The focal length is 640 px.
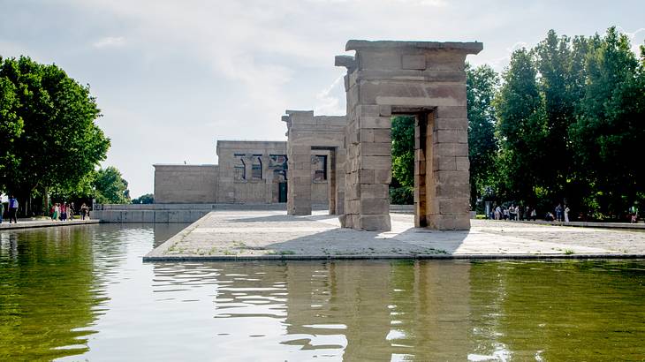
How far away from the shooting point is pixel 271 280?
31.3 feet

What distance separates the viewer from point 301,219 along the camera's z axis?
35.3 m

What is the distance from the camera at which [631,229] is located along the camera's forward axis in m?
31.2

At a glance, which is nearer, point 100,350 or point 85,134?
point 100,350

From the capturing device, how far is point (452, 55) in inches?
914

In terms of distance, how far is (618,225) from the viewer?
111 feet

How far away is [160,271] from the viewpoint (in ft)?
35.4

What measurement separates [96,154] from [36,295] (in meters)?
46.6

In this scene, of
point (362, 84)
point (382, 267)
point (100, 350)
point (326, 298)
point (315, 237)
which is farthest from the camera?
point (362, 84)

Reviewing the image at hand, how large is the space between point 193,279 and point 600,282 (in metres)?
6.06

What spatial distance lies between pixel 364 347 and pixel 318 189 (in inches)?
2773

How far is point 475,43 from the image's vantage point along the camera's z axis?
75.6 feet

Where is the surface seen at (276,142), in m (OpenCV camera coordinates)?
(-5.64, -4.76, 78.75)

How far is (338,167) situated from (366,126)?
19145 mm

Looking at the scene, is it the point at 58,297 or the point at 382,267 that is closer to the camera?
the point at 58,297

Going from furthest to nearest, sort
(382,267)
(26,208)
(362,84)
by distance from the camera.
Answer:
(26,208) > (362,84) > (382,267)

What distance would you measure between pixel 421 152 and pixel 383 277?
616 inches

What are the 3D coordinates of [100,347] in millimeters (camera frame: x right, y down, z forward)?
(-1864, 1397, 5328)

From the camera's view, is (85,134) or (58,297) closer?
(58,297)

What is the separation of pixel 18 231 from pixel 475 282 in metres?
27.5

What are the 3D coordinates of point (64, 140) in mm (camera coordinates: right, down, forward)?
(-19629, -3053, 48250)

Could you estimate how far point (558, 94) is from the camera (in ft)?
147

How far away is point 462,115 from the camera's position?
76.0 ft
